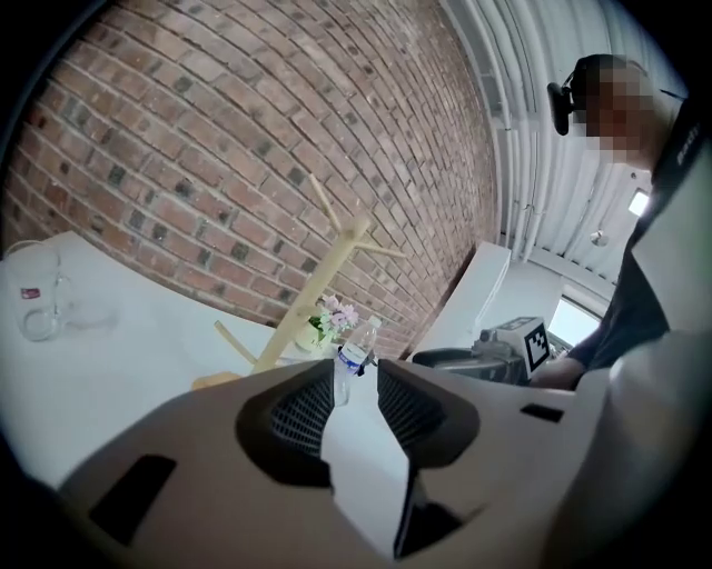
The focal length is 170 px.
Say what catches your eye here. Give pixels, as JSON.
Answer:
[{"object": "distant water bottle", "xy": [353, 347]}]

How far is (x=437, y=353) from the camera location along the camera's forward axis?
245 mm

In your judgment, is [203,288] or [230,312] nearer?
[203,288]

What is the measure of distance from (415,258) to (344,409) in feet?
2.394

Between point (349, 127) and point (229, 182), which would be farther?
point (349, 127)

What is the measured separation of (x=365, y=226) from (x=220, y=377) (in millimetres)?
330

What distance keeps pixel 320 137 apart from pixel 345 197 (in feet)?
0.600

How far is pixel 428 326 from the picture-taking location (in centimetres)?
142.3

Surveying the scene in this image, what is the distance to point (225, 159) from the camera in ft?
0.864

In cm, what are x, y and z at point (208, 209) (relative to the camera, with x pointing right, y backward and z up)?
(-33.1, -28.8, 16.1)

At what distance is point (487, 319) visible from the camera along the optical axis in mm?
1886

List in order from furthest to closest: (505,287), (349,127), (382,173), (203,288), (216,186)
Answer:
(505,287) > (382,173) > (349,127) > (203,288) > (216,186)

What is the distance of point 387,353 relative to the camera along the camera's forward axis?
1139 millimetres

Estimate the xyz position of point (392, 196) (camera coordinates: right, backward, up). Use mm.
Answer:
(134, -577, 315)

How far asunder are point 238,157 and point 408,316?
1.125 meters

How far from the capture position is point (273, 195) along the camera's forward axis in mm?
362

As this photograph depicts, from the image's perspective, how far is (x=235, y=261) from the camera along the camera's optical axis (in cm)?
37.2

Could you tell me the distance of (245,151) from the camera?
0.280 metres
